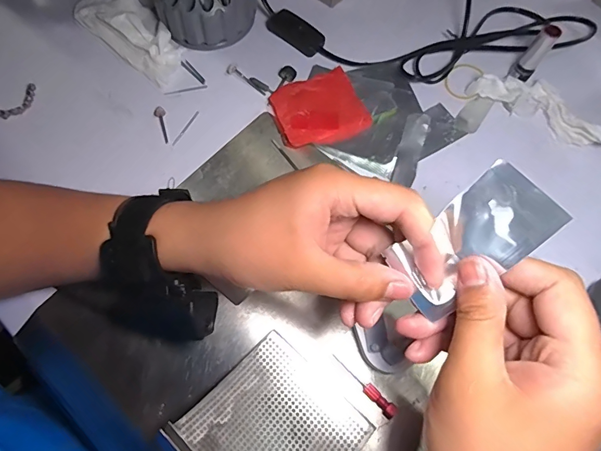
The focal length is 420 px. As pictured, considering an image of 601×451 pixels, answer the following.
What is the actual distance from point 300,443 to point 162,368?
11.4 centimetres

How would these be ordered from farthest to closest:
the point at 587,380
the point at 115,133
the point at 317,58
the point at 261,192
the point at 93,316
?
the point at 317,58
the point at 115,133
the point at 93,316
the point at 261,192
the point at 587,380

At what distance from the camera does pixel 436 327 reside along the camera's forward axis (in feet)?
0.80

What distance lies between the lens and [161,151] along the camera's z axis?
1.246 feet

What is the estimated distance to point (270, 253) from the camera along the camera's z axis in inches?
9.04

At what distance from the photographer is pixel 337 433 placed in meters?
0.29

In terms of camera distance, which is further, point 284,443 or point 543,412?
point 284,443

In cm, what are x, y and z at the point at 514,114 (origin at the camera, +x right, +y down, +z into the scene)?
(20.1, -10.5, 41.3)

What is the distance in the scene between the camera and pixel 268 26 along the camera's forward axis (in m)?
0.44

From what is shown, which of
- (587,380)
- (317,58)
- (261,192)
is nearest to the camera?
(587,380)

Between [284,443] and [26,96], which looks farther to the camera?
[26,96]

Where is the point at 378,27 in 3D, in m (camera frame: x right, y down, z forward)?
(0.085, -0.219, 0.469)

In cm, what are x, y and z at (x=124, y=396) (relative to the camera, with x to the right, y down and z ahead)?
(-13.3, 12.9, 30.3)

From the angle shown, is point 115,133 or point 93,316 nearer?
point 93,316

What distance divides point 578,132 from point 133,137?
41.0 centimetres

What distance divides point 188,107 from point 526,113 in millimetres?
323

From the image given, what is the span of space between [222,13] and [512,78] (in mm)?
287

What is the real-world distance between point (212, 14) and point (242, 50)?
0.164 ft

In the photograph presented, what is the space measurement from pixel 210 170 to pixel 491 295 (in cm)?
25.0

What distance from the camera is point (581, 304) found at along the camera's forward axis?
201 millimetres

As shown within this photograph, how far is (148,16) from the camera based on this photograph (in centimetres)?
43.5

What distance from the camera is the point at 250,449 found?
10.41 inches

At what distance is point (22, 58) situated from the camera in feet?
1.32
